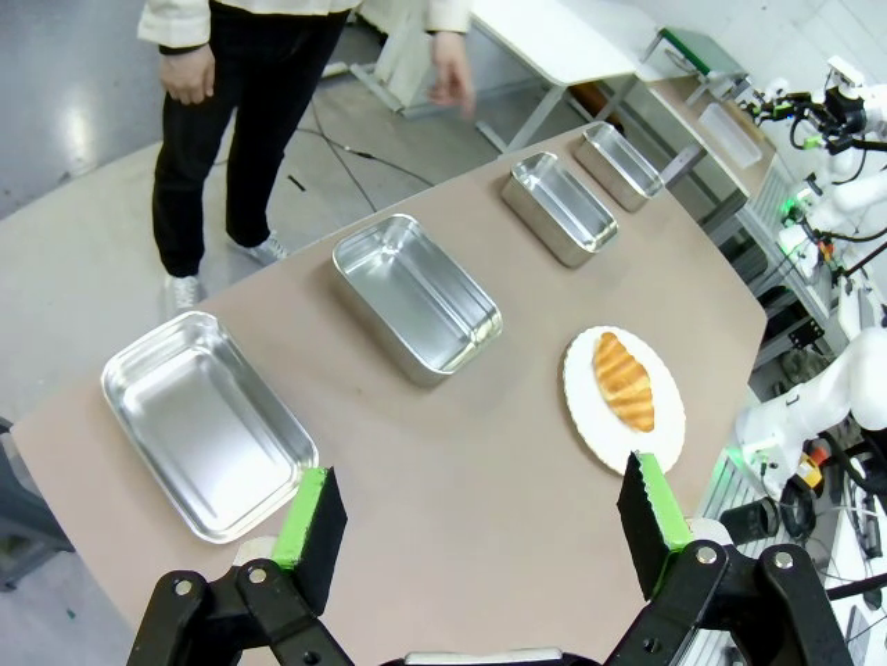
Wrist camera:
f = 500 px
The object referred to as the bread @ (622, 380) is roughly 14.8 cm long.
The camera sees the round white plate @ (577, 403) at a depth of 62.7 cm.
From the viewpoint of this photo, the bread @ (622, 380) is 64.4 cm away.
